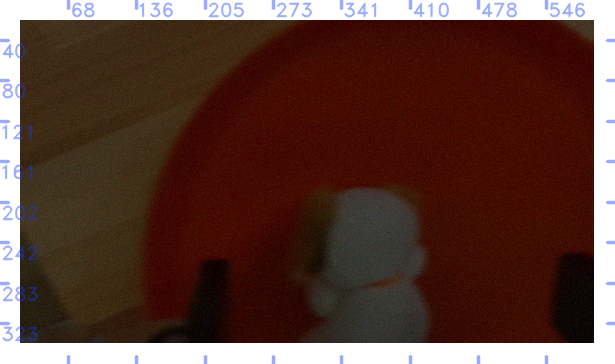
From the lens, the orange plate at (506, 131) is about 21.3 centimeters away.
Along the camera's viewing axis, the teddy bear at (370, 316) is 19.2 centimeters out.
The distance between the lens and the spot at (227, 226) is 21.8 centimeters.
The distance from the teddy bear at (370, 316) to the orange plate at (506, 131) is 8.2 centimeters.
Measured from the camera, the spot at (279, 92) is 20.9 centimeters away.
